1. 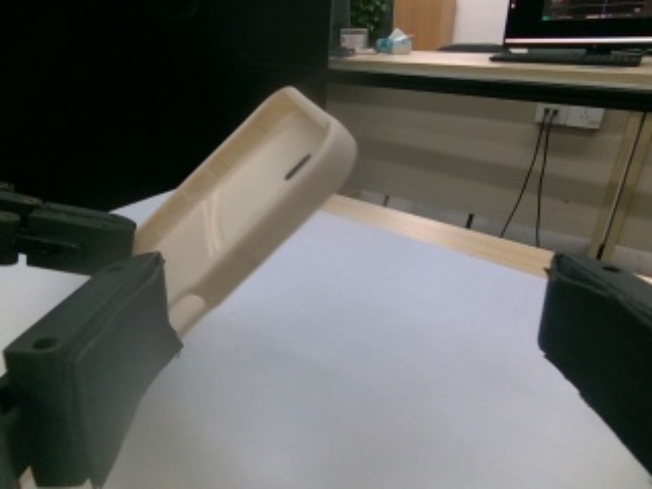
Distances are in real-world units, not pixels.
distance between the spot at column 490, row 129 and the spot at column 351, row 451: 136.8 cm
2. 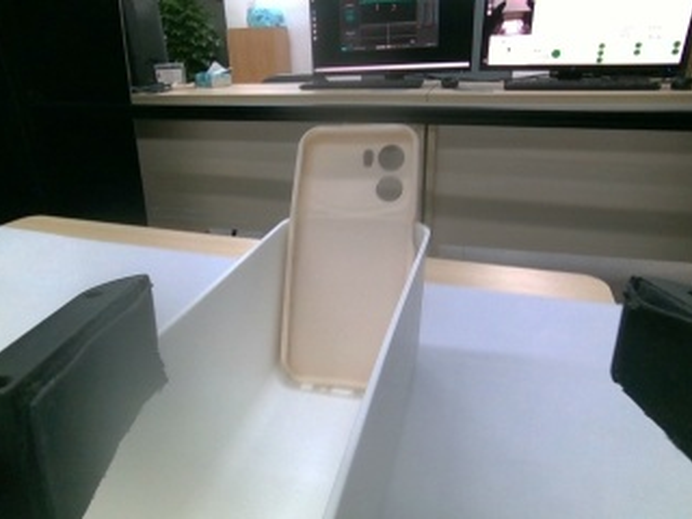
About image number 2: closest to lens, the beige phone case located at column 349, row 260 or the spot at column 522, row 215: the beige phone case located at column 349, row 260
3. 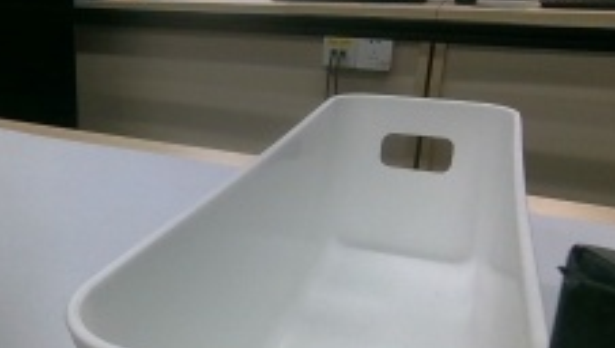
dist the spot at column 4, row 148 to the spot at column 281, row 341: 39.7 cm
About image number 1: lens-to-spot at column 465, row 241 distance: 50.3 cm
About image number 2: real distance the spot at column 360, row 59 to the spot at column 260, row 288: 166.4 cm
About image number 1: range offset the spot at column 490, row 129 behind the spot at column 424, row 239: 91.1 cm
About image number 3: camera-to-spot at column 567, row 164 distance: 153.2 cm
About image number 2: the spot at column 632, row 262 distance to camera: 147.1 cm
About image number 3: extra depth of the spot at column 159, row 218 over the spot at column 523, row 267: 25.1 cm
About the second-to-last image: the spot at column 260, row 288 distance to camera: 28.0 cm
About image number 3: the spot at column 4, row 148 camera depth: 53.8 cm
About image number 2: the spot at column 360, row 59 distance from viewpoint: 175.4 cm
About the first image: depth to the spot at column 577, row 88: 96.4 cm
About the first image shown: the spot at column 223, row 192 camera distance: 18.6 cm
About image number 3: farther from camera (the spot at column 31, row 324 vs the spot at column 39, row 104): the spot at column 39, row 104
